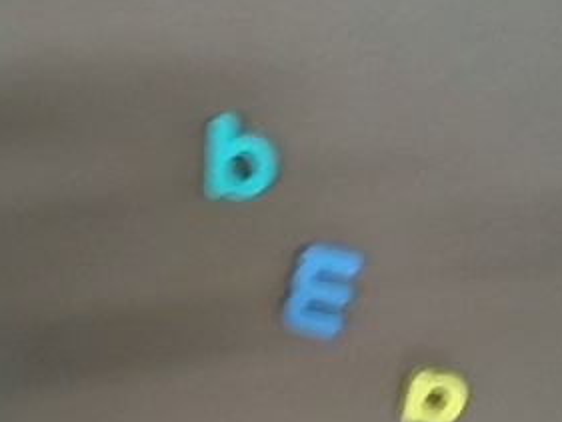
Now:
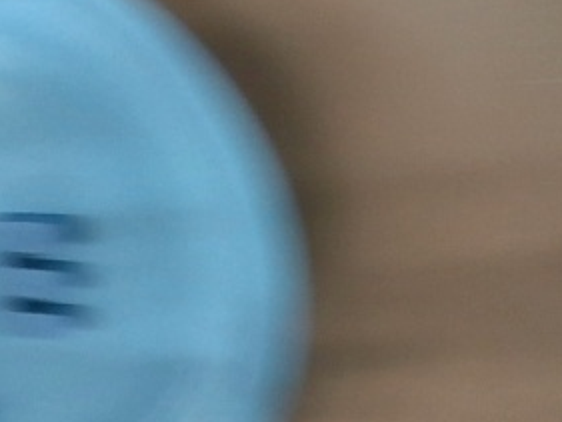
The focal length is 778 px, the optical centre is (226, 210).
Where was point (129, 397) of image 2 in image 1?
out of view
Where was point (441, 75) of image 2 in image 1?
[6, 170]
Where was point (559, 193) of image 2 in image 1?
[92, 242]
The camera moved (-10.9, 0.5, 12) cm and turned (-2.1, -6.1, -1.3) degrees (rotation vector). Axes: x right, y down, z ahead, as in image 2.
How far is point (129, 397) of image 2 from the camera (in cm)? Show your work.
Match in image 1: out of view, so can't triangulate
Depth ≈ 23.0 cm
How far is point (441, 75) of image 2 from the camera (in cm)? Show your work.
Match in image 1: (6, 170)
Lens distortion: small
Corrected for the turn = (6, 170) rotated by (2.1, 6.1, 1.3) degrees = (94, 139)
Shift in x = 94 - 441 = -347 px
Pixels from centre = 94 - 226 = -132 px
Depth = (focal length · move right - pixels from centre · move ahead) / shift = (778 · (-10.9) - (-132) · 12) / (-347) = (-8480.2 - (-1584)) / (-347) = -6896.2 / (-347) = 19.9 cm
